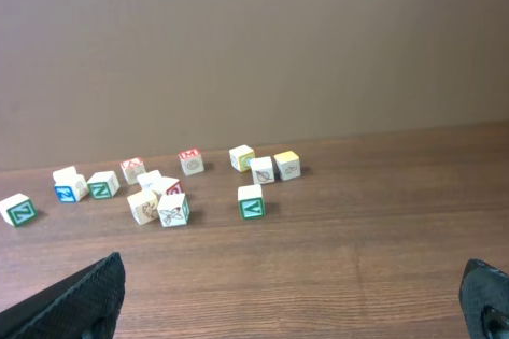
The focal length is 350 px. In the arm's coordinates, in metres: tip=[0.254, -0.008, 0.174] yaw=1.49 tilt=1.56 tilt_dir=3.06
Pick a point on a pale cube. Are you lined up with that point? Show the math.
Pale cube: at (172, 207)
Spot straight below the gripper: below the image
Offset right in the image ≈ -0.166 m
Offset up in the image ≈ 0.289 m
Image right, in the arm's axes = (cos(yaw), sin(yaw)) = (cos(1.49), sin(1.49)) = (0.081, 0.997)
Image up, in the arm's axes = (-sin(yaw), cos(yaw)) = (-0.997, 0.081)
Move = offset right * image right + offset up * image up = -0.166 * (0.081, 0.997) + 0.289 * (-0.997, 0.081) = (-0.302, -0.142) m
Goal = tip + move = (0.254, -0.008) + (-0.302, -0.142) = (-0.048, -0.150) m
Distance to move = sqrt((-0.302)^2 + (-0.142)^2) = 0.334 m
Lined up (within 0.02 m)? 0.334 >= 0.02, so no
